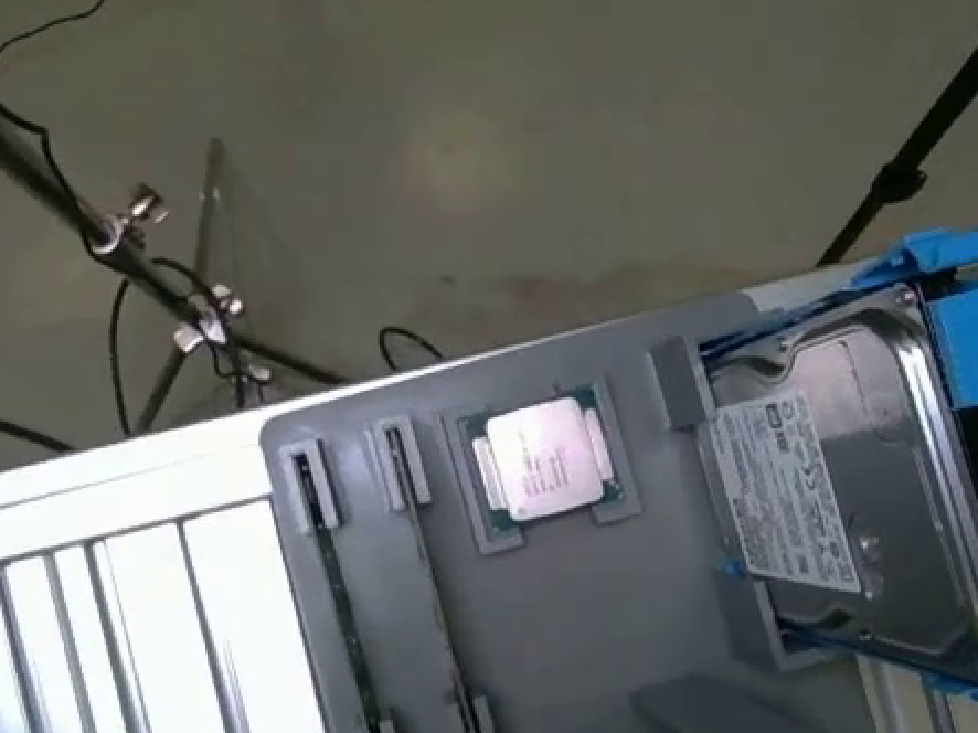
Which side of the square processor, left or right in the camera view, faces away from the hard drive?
left
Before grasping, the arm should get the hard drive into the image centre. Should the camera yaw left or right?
right
